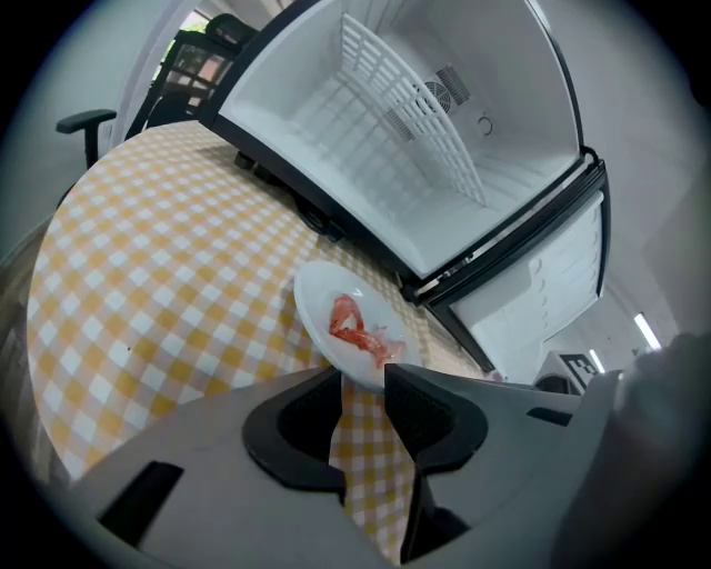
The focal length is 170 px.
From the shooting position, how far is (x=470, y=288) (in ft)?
0.80

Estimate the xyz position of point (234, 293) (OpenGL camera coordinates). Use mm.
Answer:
(-84, -7, -98)

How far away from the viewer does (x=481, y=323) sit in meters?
0.23

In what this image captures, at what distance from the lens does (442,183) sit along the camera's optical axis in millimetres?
347

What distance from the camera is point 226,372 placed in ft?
0.23

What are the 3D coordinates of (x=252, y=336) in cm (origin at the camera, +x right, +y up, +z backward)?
(-6.7, -3.3, -9.3)

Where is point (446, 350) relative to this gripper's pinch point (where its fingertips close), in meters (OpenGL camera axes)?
(0.168, -0.082, -0.194)

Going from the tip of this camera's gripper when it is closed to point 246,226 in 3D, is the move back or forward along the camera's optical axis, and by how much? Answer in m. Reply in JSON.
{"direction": "forward", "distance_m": 0.026}

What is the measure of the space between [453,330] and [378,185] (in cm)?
35.7

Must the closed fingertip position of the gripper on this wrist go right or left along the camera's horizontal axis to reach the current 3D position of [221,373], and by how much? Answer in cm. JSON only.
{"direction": "left", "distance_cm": 8.1}

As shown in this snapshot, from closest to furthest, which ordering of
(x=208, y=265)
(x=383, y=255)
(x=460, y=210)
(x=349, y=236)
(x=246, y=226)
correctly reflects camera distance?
(x=208, y=265)
(x=246, y=226)
(x=349, y=236)
(x=383, y=255)
(x=460, y=210)

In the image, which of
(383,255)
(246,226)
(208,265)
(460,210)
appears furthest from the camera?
(460,210)

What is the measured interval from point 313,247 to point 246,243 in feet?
0.27

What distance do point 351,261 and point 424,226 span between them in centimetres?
20.2

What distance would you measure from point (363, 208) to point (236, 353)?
0.757 feet

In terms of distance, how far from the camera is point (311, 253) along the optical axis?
7.25 inches

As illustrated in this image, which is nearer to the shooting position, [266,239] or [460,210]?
[266,239]

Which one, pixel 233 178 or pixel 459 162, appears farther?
pixel 459 162

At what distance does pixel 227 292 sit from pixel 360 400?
125mm

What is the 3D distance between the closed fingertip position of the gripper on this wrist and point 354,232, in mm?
165

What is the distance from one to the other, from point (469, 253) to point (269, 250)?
294mm

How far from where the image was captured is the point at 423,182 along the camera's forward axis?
35.7 centimetres

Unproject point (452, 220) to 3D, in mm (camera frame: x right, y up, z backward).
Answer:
(180, 121, -286)

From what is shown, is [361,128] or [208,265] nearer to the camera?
[208,265]

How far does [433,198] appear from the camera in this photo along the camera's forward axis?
0.35 meters

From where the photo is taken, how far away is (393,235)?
0.28m

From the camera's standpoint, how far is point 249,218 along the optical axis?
0.14 m
